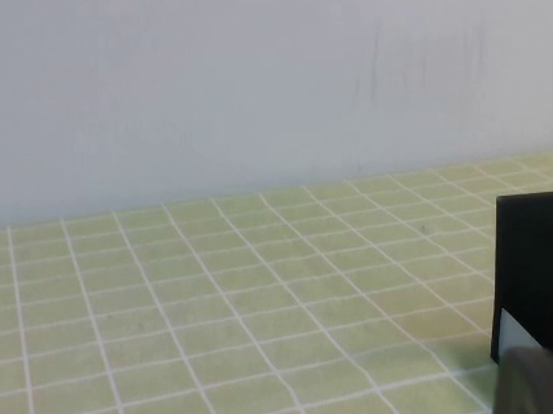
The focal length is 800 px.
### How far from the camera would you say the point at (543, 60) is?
90.4 cm

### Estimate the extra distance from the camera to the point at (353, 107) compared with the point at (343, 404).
37.9 cm

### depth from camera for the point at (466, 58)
87.1 cm

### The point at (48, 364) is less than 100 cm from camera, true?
Yes

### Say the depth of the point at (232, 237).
70.9 cm

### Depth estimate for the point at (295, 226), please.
73.0 cm

